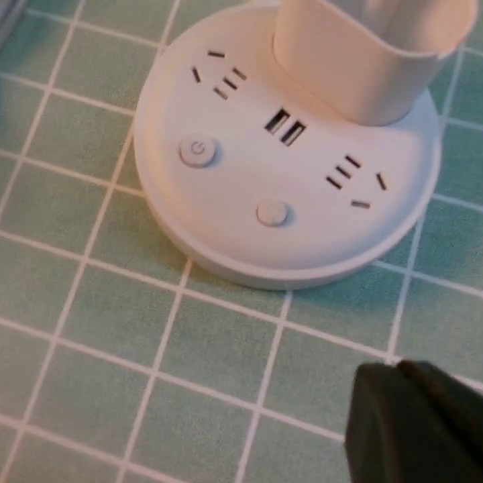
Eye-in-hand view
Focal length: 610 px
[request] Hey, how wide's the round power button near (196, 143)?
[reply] 1.5 cm
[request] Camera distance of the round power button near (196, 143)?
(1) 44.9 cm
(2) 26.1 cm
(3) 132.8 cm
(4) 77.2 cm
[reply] 2
